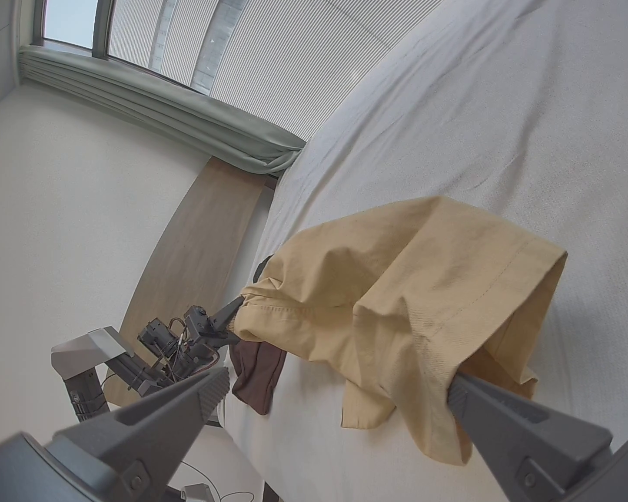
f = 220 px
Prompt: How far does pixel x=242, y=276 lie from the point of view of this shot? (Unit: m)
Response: Approx. 1.179 m

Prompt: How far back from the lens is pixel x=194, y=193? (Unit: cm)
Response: Approx. 118.7 cm

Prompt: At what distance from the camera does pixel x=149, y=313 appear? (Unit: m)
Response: Approx. 0.853 m

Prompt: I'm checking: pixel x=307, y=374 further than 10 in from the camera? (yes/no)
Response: Yes

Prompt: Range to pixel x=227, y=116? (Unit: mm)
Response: Approx. 1138 mm

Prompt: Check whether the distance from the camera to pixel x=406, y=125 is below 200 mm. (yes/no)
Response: No

